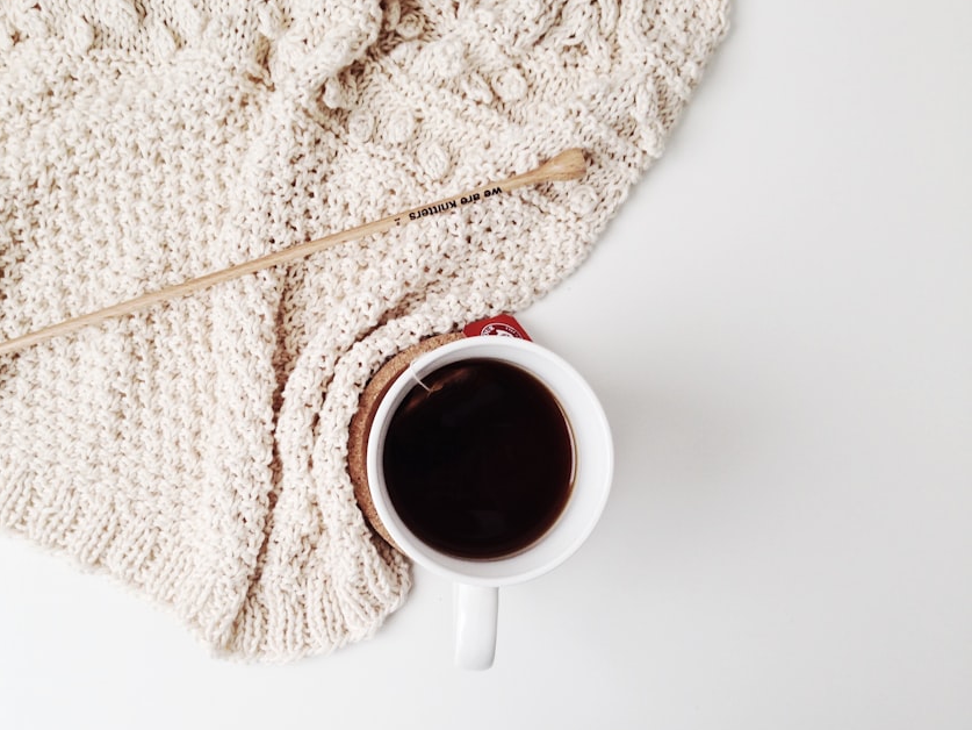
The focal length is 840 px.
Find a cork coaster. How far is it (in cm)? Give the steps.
Pixel: (366, 423)
Endpoints: (359, 507), (429, 337)
Apparent size = sqrt((429 - 359)^2 + (507 - 337)^2) = 184 px
Real size ≈ 7.3 cm
Distance from the camera = focal length * real size / apparent size = 840 * 7.3 / 184 = 33.3 cm
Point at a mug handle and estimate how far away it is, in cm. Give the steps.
Pixel: (476, 625)
Endpoints: (475, 670), (477, 586)
Apparent size = sqrt((477 - 475)^2 + (670 - 586)^2) = 84 px
Real size ≈ 2.9 cm
Distance from the camera = focal length * real size / apparent size = 840 * 2.9 / 84 = 29.0 cm
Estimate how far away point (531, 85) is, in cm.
35.0
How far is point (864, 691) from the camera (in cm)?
37.3
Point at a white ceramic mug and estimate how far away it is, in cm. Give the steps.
Pixel: (541, 550)
Endpoints: (467, 666), (530, 343)
Apparent size = sqrt((530 - 467)^2 + (666 - 343)^2) = 329 px
Real size ≈ 11.2 cm
Distance from the camera = focal length * real size / apparent size = 840 * 11.2 / 329 = 28.6 cm
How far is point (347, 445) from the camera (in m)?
0.333
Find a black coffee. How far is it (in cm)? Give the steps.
Pixel: (479, 459)
Endpoints: (474, 557), (486, 359)
Apparent size = sqrt((486 - 474)^2 + (557 - 359)^2) = 198 px
Real size ≈ 7.2 cm
Distance from the camera = focal length * real size / apparent size = 840 * 7.2 / 198 = 30.5 cm
